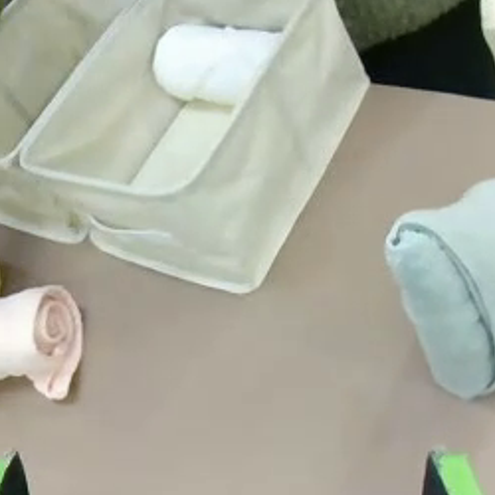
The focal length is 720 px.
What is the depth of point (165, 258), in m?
0.662
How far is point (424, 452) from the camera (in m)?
0.508
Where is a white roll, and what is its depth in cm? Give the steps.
Location: (212, 64)
Endpoints: (211, 102), (219, 27)
Apparent size = √((219 - 211)² + (102 - 27)²) = 75 px
Actual size ≈ 8.0 cm
Distance = focal length × actual size / apparent size = 720 × 8.0 / 75 = 76.8 cm
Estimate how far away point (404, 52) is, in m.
0.777
